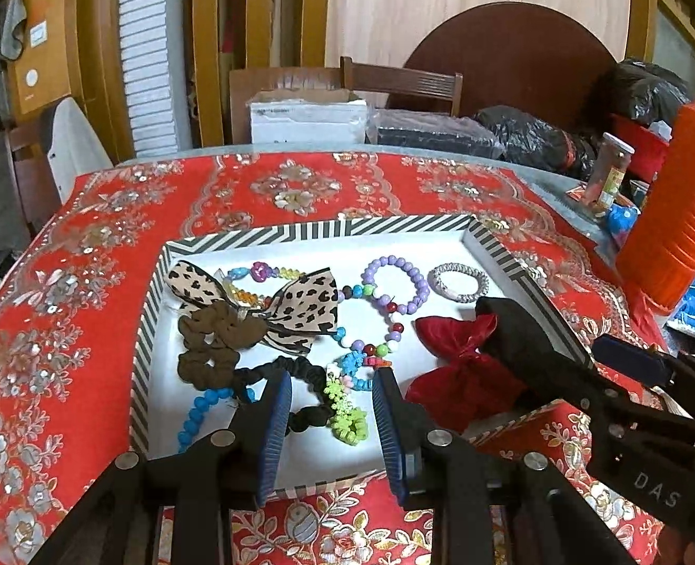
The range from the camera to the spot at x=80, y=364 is 8 in.
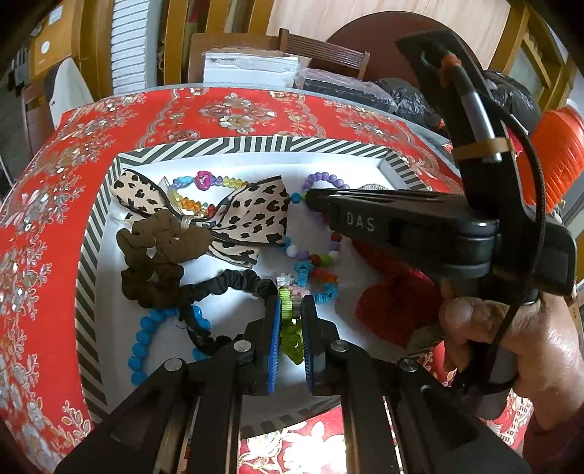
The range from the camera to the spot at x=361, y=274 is 7 in.
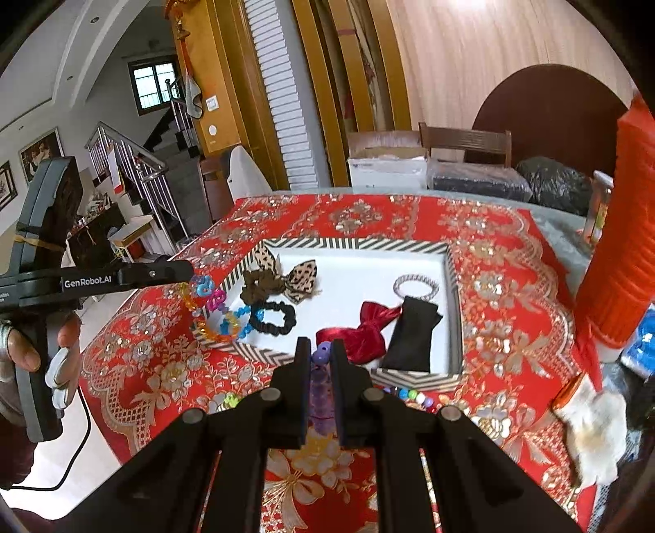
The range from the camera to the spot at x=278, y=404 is 3 in.
